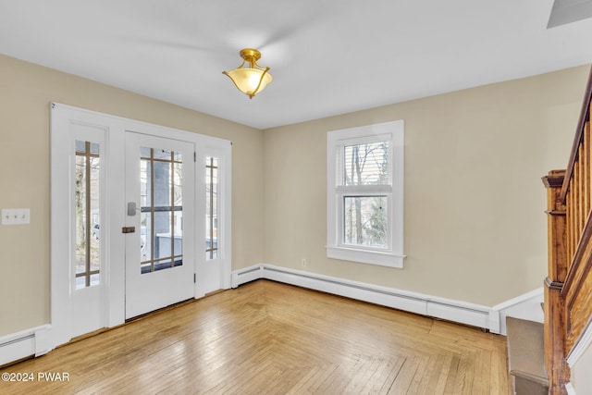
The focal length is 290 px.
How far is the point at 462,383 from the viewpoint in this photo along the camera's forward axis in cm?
209

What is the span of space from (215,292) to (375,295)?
2.11 metres

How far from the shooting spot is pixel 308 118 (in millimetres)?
4125

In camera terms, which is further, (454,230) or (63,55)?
(454,230)

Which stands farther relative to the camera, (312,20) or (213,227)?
(213,227)

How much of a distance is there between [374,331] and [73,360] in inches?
103

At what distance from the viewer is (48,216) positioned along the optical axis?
2.50 meters

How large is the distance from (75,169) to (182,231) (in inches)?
50.9

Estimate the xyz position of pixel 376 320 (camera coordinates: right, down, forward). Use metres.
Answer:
(0.87, 1.32, 3.14)

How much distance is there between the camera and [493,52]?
2.26 metres

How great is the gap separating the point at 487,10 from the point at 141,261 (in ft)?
12.1

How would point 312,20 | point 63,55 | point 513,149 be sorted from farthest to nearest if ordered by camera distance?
point 513,149, point 63,55, point 312,20

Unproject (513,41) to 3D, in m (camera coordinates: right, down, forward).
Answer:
(1.57, -1.12, 2.10)

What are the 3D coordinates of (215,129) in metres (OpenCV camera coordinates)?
(-1.09, -0.93, 3.98)

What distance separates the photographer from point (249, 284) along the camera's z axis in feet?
14.4

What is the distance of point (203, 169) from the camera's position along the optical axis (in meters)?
3.78

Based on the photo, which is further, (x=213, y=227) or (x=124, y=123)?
(x=213, y=227)

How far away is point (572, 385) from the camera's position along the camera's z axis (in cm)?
136

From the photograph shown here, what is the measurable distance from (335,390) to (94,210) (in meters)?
2.67

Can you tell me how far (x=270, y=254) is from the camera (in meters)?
4.63

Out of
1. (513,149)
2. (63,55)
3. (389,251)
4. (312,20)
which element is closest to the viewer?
(312,20)

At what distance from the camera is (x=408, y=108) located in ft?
11.0

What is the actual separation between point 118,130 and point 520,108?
154 inches
